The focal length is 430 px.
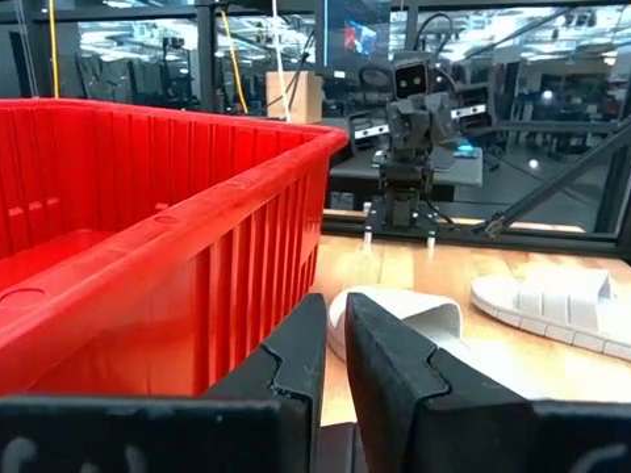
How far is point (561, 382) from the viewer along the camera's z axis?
399mm

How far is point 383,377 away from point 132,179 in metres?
0.655

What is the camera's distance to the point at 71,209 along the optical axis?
656 mm

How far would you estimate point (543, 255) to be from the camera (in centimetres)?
71.8

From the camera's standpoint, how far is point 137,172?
0.642 m

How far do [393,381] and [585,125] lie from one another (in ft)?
13.584

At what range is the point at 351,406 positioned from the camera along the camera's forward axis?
14.16 inches

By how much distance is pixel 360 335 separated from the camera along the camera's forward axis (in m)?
0.087

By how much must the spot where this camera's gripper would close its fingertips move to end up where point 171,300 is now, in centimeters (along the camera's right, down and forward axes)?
(-6.1, 0.5, 5.3)

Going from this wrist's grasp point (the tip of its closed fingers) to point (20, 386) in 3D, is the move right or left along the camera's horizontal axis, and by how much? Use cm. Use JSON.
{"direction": "left", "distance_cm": 6.5}

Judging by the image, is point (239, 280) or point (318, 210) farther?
point (318, 210)

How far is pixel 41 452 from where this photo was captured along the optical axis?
0.034 meters

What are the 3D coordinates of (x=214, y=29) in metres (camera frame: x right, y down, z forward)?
(-0.285, -0.584, 1.188)

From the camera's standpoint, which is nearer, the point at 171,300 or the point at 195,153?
the point at 171,300

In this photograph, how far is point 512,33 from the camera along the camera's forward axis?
137.65 inches

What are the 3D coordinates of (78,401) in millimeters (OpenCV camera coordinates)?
(-20, 14, 34)

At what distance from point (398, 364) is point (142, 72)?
4.294m

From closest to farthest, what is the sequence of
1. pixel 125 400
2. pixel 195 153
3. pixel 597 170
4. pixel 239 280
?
pixel 125 400 → pixel 239 280 → pixel 195 153 → pixel 597 170

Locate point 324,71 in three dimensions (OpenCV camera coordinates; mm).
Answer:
(18, -378, 979)

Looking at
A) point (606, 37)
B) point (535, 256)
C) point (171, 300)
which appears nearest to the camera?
point (171, 300)

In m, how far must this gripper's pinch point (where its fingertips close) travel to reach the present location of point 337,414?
0.270

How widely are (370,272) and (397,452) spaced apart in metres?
0.571

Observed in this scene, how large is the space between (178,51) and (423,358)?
410.8cm

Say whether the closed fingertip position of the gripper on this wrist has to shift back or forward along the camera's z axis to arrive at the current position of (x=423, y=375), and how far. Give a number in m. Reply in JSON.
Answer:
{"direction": "back", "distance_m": 0.045}

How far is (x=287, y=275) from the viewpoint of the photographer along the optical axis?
1.310 ft

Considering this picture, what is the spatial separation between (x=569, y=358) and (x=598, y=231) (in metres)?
0.440

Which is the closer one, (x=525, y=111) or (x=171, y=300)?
(x=171, y=300)
